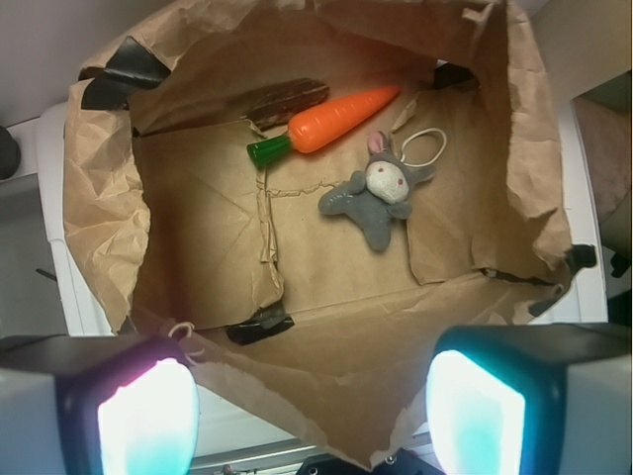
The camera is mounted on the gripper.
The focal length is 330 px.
**Question:** What distance is the spot at pixel (420, 135) from the camera at? Give it in centimetres. Number only.
**Answer:** 25.0

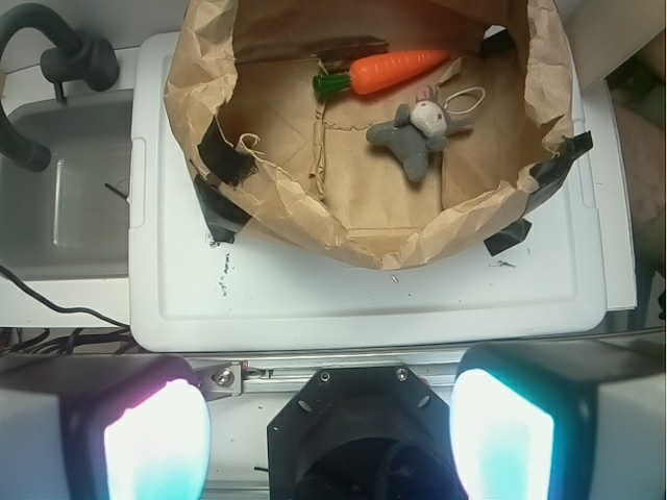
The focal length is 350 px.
**Question:** What distance is the spot at pixel (39, 188) from the camera at? Give it in centimetres. Number only.
**Answer:** 36.6

